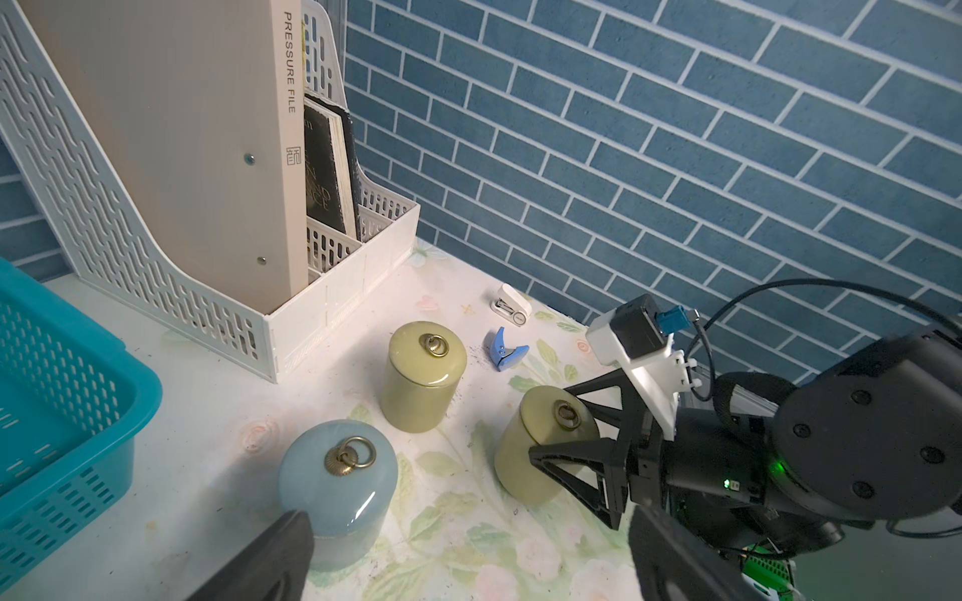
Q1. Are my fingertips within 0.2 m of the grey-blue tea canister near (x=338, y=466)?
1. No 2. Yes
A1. 2

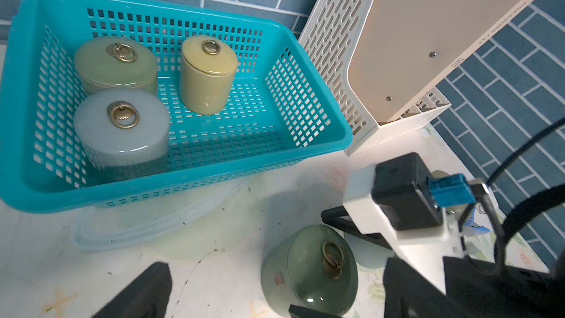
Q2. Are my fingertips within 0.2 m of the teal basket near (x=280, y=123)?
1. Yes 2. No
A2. 2

